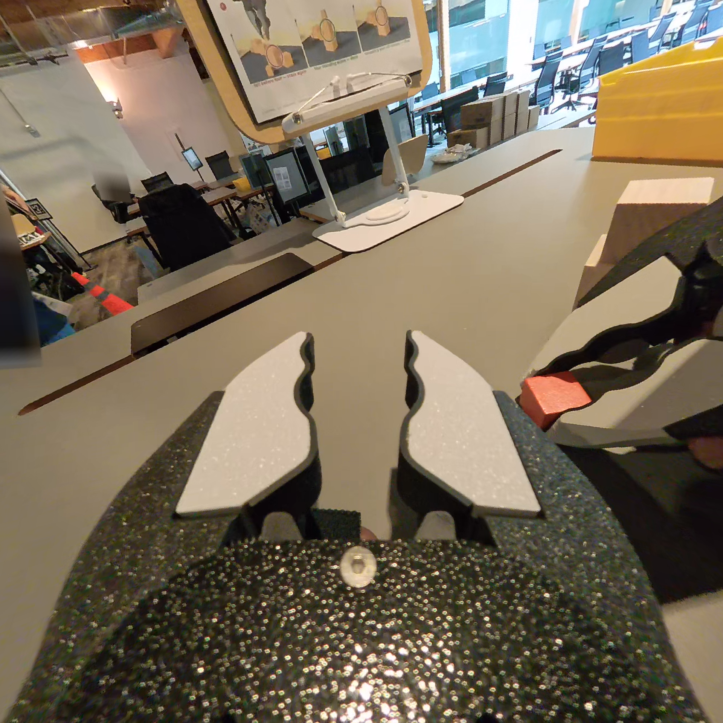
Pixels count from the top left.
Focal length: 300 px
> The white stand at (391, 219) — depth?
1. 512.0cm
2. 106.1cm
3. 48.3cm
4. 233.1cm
3. 48.3cm
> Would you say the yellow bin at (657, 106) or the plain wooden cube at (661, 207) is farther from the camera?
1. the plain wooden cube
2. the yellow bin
2. the yellow bin
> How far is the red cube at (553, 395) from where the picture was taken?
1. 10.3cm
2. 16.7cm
2. 16.7cm
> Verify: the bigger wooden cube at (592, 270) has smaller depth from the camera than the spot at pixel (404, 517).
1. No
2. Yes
1. No
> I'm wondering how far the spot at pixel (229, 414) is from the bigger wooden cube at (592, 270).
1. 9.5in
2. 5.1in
1. 9.5in
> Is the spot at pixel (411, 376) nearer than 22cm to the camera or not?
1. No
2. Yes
2. Yes
